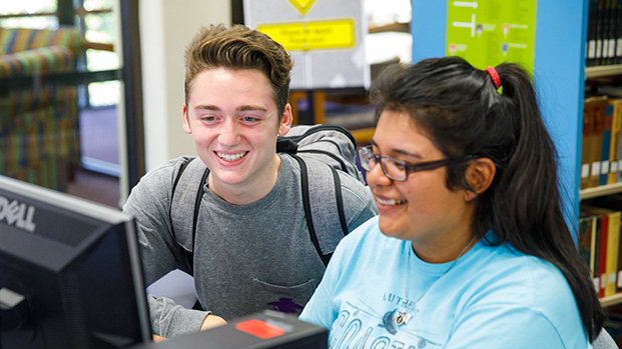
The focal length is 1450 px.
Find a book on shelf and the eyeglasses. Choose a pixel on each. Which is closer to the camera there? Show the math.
Book on shelf: at (607, 247), depth ≈ 349.8 cm
Eyeglasses: at (402, 166), depth ≈ 200.9 cm
Depths: 200.9 < 349.8
Closer to the camera: eyeglasses
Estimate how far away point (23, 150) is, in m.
4.827
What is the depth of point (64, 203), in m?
1.810
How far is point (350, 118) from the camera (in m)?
5.014
